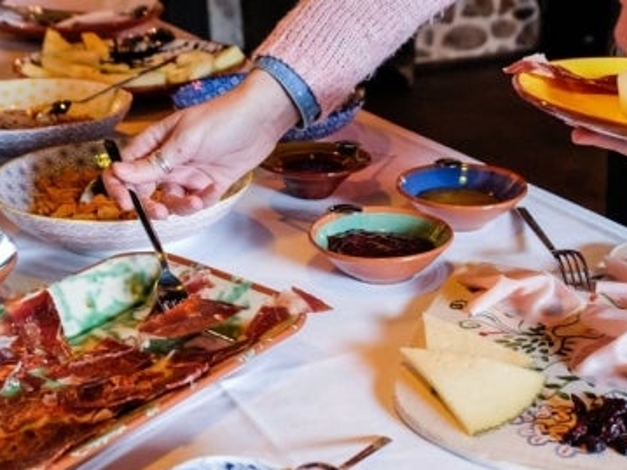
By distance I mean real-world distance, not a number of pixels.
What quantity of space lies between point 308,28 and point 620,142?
431mm

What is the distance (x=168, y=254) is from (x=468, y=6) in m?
4.45

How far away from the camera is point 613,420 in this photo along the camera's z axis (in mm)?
739

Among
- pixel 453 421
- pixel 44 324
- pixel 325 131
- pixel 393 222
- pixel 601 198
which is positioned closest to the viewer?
pixel 453 421

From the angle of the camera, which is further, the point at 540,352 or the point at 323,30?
the point at 323,30

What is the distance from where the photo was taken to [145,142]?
119cm

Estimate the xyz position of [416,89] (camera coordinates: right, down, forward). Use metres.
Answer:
(0.53, -0.74, 4.91)

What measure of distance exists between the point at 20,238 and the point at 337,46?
0.46 metres

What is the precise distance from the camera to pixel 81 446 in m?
0.69

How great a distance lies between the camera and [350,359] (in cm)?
89

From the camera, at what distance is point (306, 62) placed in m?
1.20

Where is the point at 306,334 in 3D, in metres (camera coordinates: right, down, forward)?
(-0.01, 0.10, 0.93)

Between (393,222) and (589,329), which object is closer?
(589,329)

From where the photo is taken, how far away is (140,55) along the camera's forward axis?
1.81 metres

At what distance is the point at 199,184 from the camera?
118 cm

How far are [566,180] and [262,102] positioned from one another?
2798 millimetres

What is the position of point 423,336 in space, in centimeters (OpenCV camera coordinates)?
(11, 10, 90)

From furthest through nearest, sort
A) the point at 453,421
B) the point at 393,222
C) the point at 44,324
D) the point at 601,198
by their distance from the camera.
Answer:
the point at 601,198, the point at 393,222, the point at 44,324, the point at 453,421

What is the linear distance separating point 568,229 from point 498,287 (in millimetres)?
260

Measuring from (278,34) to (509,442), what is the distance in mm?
667

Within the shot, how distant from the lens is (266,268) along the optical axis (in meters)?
1.10

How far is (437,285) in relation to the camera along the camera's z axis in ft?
3.38
